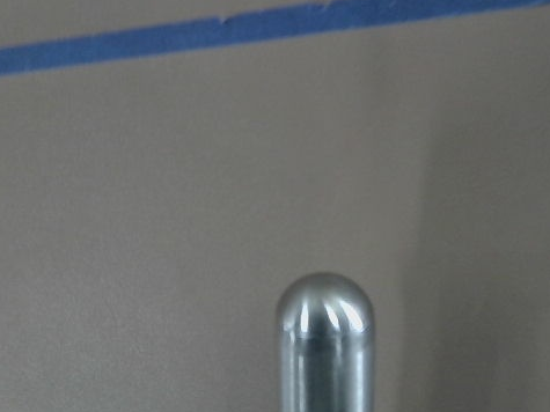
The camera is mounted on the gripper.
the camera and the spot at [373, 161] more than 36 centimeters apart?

No

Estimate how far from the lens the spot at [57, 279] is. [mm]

Approximately 220 millimeters

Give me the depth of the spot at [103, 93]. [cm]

Approximately 19.3 centimeters

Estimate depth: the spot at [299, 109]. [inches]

Approximately 7.0 inches

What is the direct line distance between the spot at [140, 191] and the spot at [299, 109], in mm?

Approximately 67 millimeters

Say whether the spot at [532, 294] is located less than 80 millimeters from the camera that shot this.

No

